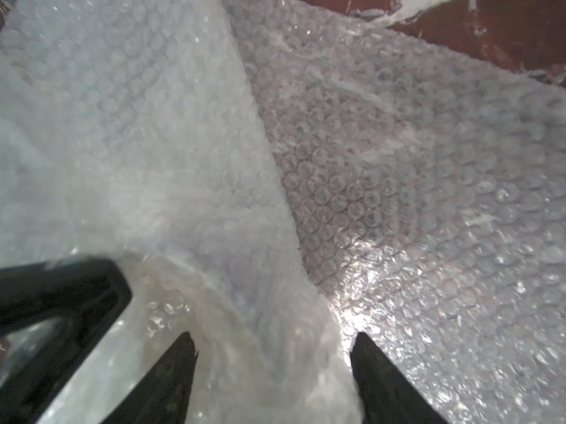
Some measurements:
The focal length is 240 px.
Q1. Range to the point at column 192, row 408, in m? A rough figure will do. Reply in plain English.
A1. Roughly 0.13 meters.

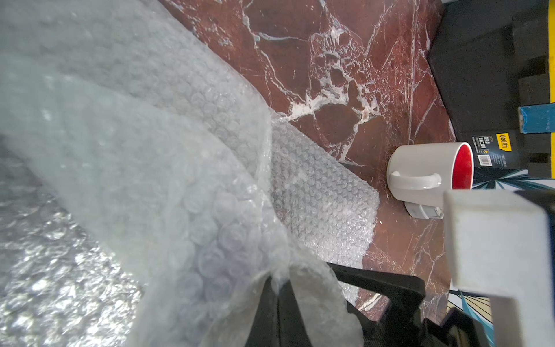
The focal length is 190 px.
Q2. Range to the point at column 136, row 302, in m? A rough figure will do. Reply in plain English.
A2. Roughly 0.14 meters.

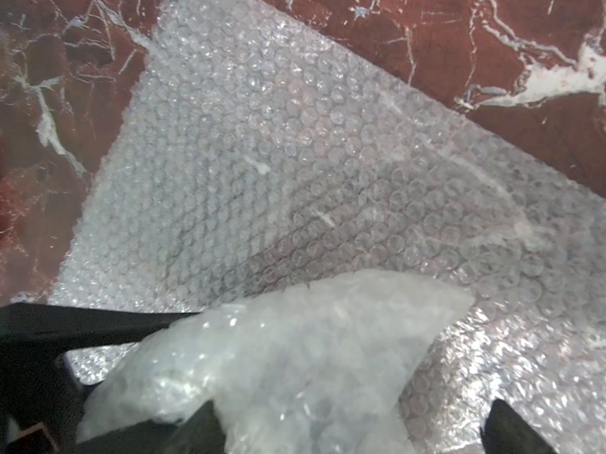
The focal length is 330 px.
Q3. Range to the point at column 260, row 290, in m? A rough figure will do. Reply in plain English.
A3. Roughly 0.21 meters.

